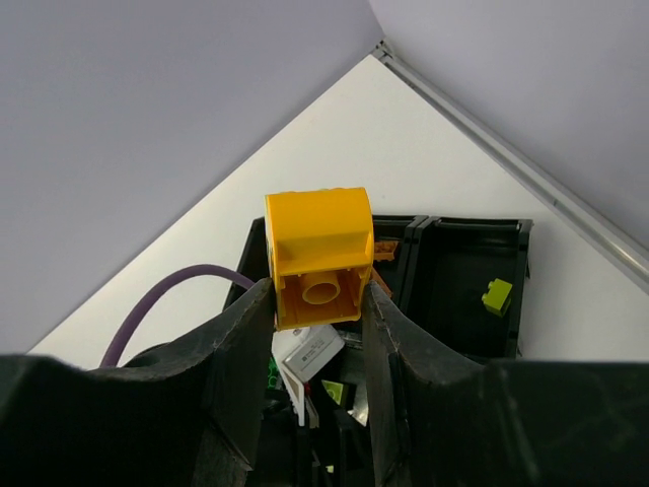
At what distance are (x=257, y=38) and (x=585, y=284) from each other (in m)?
0.571

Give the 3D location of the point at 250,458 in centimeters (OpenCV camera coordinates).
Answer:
(-2.2, 5.8, 10.6)

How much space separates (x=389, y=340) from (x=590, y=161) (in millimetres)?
433

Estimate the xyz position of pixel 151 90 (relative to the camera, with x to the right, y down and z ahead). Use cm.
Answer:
(-27.6, -23.0, 60.3)

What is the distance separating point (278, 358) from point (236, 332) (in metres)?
0.183

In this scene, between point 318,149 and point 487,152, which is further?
point 318,149

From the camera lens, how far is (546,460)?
1.15 inches

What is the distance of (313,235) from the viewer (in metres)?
0.121

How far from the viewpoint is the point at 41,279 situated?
2.465 ft

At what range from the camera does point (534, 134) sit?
483mm

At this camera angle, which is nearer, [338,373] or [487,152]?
[338,373]

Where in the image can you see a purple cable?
(156, 291)

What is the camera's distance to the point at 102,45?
1.741 ft

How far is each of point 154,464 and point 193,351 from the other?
2.7cm

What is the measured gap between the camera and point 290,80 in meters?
0.702

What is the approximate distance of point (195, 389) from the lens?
0.212ft

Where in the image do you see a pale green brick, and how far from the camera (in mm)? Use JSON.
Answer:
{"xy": [497, 294], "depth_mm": 422}

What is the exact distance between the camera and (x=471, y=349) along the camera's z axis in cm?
45.0

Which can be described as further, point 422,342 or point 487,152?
point 487,152
